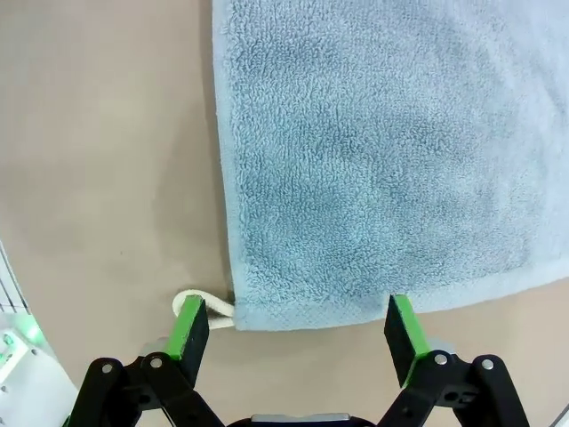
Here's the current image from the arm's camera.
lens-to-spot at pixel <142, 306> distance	0.151 m.
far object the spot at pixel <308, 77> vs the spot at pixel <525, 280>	The spot at pixel <525, 280>.
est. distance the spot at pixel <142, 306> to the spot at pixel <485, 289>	0.194 m.
